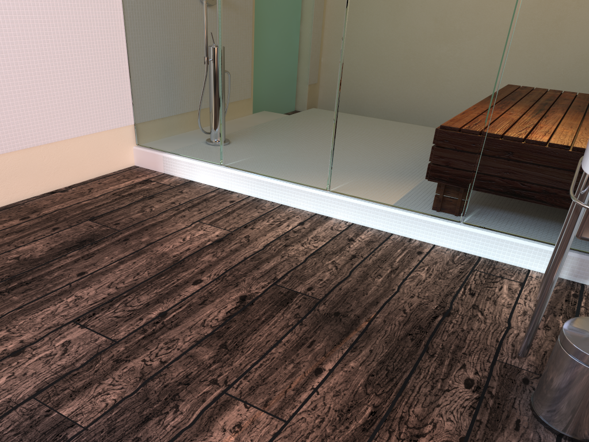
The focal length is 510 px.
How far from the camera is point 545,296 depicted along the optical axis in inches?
58.9

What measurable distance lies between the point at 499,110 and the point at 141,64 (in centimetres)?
198

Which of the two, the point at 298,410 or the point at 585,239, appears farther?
the point at 585,239

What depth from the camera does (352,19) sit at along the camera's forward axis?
7.32 ft

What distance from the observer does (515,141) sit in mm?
2080

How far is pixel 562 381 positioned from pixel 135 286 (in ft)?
4.79

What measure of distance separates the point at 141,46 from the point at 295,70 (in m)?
1.01

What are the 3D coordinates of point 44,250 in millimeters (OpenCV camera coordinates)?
(-1065, 39, 2166)

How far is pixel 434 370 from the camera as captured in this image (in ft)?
5.27

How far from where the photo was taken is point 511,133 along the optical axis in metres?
2.08

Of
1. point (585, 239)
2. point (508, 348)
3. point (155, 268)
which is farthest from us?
point (155, 268)

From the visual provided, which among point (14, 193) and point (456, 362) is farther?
point (14, 193)

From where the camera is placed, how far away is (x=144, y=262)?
83.6 inches

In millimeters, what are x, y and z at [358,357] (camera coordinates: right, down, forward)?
(205, 373, 1646)

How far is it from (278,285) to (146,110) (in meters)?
1.63

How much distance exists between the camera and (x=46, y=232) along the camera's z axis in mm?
2319

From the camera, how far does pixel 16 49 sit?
7.87ft

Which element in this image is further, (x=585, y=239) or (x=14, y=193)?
(x=14, y=193)

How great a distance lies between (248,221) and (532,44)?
4.74 feet

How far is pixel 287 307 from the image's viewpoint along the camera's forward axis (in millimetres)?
1876

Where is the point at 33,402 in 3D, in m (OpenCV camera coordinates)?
(-0.72, 0.44, 1.40)

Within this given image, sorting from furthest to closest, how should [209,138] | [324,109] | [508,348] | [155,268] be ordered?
[209,138] > [324,109] > [155,268] > [508,348]

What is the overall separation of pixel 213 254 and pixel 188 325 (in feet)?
1.71
